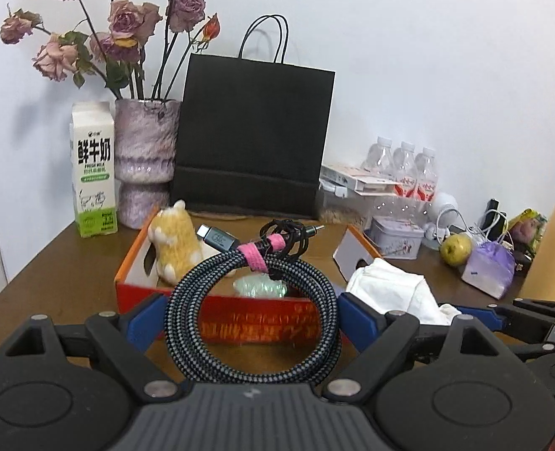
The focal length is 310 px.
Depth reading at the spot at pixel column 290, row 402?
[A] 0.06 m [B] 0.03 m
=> [A] 0.06 m
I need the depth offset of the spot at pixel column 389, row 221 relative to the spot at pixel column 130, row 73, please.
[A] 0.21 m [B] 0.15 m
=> [A] 0.21 m
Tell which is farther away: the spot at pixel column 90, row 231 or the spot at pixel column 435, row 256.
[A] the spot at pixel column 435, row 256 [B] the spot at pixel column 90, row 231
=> [A] the spot at pixel column 435, row 256
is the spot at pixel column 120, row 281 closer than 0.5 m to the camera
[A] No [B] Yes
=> [B] Yes
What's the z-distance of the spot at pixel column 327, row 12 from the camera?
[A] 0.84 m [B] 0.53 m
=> [B] 0.53 m
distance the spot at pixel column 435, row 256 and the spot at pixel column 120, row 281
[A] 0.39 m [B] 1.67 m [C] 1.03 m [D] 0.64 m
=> [D] 0.64 m
